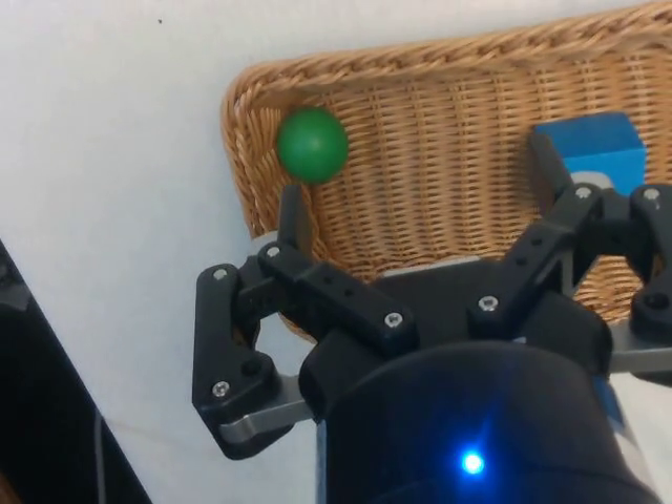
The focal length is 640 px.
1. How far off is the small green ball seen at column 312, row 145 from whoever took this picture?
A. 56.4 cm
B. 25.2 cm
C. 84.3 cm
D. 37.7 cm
D
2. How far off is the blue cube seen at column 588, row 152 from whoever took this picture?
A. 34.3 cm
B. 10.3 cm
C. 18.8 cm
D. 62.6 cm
A
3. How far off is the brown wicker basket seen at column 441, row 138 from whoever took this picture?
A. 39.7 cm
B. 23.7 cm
A
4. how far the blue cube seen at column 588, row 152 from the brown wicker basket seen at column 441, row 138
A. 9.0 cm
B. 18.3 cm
A
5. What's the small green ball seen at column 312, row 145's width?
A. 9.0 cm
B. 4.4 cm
B
